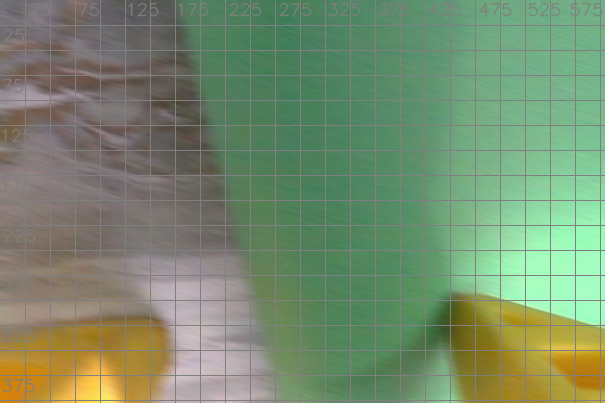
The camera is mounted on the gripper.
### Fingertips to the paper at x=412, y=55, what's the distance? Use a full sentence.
The straight-line distance between the gripper tips and the paper at x=412, y=55 is 53mm.

